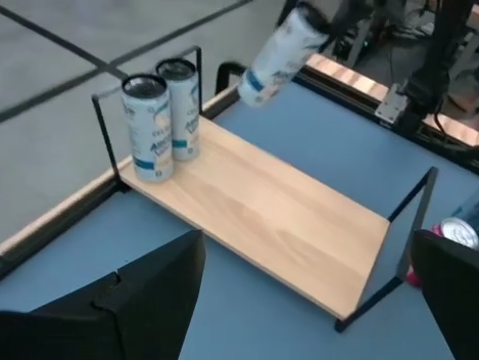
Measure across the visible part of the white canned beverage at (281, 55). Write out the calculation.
Physical size ≈ 5.8 cm
Endpoints: (266, 43), (299, 71)
Size in pixels = √((299 - 266)² + (71 - 43)²) = 43 px
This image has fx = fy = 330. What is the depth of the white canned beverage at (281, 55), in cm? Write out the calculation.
Depth = focal length × physical size / size in pixels = 330 × 5.8 / 43 = 44.5 cm
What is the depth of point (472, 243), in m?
0.464
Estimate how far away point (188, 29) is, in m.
2.429
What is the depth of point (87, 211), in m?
0.502
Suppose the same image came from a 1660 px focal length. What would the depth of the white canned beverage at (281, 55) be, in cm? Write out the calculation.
Depth = focal length × physical size / size in pixels = 1660 × 5.8 / 43 = 223.9 cm
